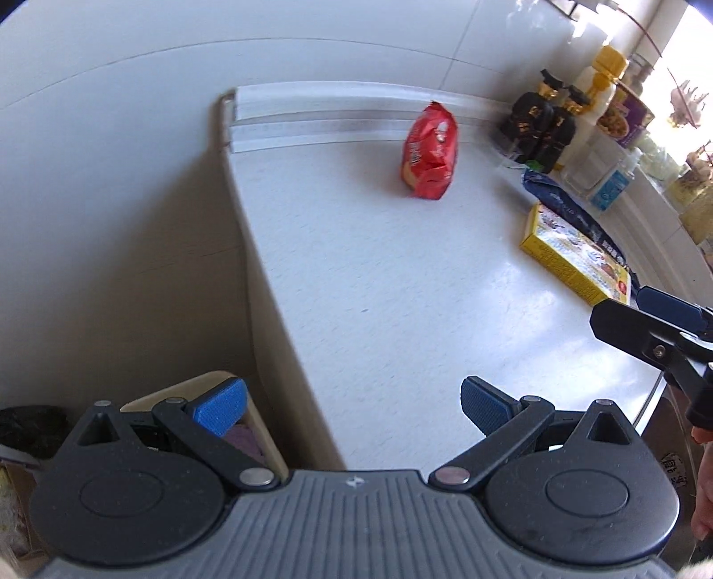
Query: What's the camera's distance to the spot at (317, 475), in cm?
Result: 6.2 centimeters.
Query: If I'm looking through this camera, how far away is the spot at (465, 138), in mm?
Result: 409 millimeters.
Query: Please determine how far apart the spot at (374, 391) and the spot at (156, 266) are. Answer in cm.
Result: 37.4 centimeters.
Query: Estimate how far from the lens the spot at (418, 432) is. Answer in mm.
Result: 198 millimeters.
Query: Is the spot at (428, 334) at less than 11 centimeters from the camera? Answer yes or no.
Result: No.
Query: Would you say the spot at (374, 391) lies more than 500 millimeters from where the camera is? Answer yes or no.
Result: No.
